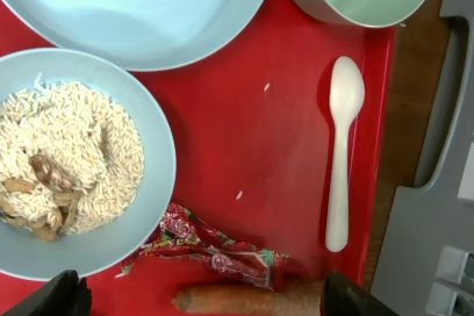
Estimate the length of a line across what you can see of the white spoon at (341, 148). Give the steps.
Real size: about 15.7 cm
Opposite edges: (331, 251), (350, 58)
Size in the image = sqrt((350 - 331)^2 + (251 - 58)^2) = 194 px
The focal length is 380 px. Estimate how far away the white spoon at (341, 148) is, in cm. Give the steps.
Distance = focal length * real size / size in the image = 380 * 15.7 / 194 = 30.8 cm
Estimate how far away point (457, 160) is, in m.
0.30
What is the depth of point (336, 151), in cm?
30.3
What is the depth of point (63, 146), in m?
0.22
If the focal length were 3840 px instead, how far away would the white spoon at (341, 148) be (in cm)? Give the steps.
Distance = focal length * real size / size in the image = 3840 * 15.7 / 194 = 310.8 cm
